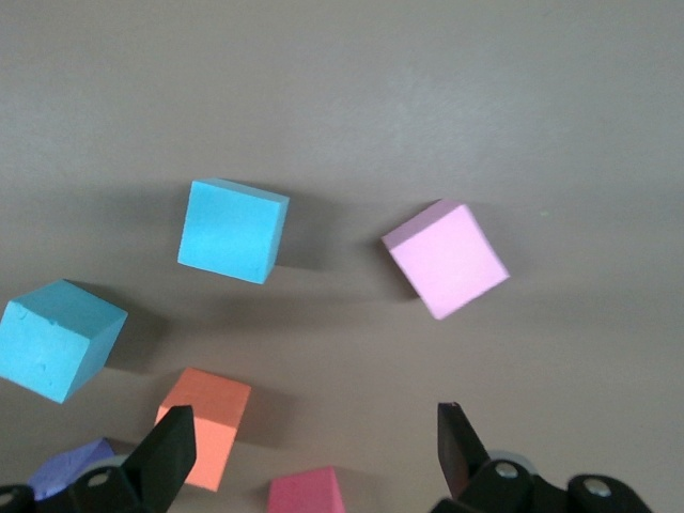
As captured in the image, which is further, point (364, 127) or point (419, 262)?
point (364, 127)

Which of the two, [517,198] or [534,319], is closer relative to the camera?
[517,198]

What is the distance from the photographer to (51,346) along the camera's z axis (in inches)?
11.52

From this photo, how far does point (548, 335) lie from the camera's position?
14.08 inches

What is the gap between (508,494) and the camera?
95 millimetres

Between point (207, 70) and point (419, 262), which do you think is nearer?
point (419, 262)

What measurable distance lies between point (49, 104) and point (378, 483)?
0.425 meters

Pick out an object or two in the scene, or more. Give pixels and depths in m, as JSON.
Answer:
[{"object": "pink block", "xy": [446, 259], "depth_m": 0.282}]

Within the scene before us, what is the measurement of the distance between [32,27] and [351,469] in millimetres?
443

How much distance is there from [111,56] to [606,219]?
0.407m

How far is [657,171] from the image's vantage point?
32.8 cm

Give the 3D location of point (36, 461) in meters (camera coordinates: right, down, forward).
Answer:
(-0.283, 0.186, 0.377)

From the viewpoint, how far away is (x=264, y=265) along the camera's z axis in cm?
27.9

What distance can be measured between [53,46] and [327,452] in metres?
0.398

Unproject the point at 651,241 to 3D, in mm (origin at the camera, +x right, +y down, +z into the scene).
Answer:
(255, -14, 341)

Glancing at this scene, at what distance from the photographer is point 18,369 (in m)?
0.297

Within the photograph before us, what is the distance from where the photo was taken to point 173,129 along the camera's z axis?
1.040 ft

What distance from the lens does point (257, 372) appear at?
0.361 meters
